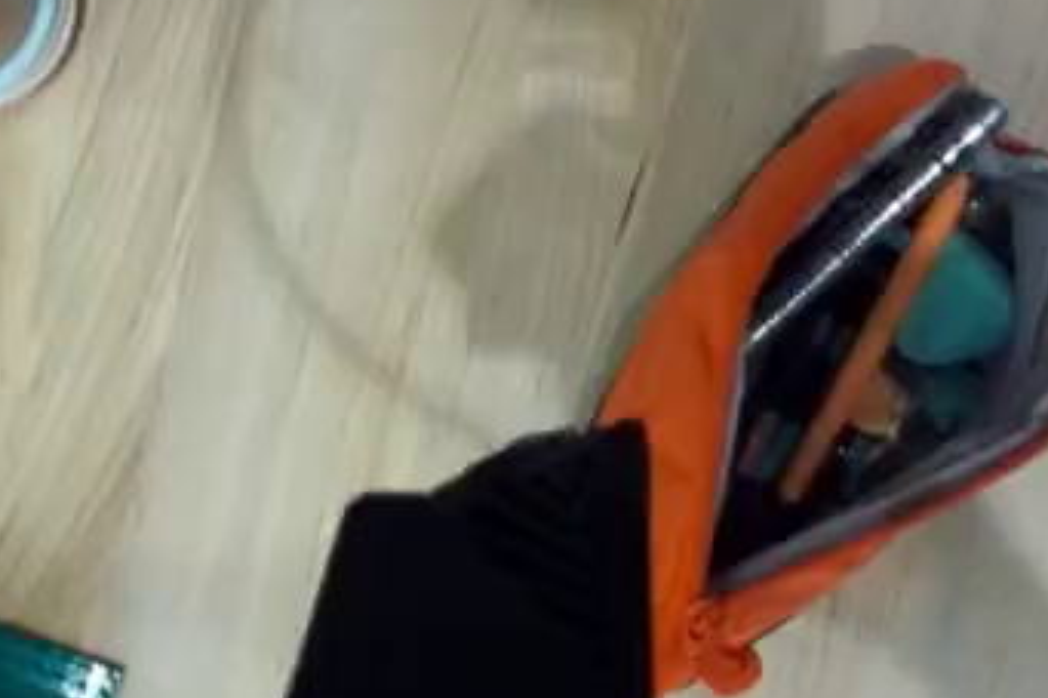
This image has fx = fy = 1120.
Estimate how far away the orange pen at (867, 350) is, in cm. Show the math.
Real span ≈ 11.2 cm
Edge pixels: (787, 499), (963, 174)
Apparent span = sqrt((963 - 787)^2 + (499 - 174)^2) = 370 px
Depth = focal length * real span / apparent span = 1120 * 11.2 / 370 = 33.9 cm
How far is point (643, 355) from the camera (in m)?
0.331
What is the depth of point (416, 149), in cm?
37.3
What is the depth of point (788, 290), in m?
0.339
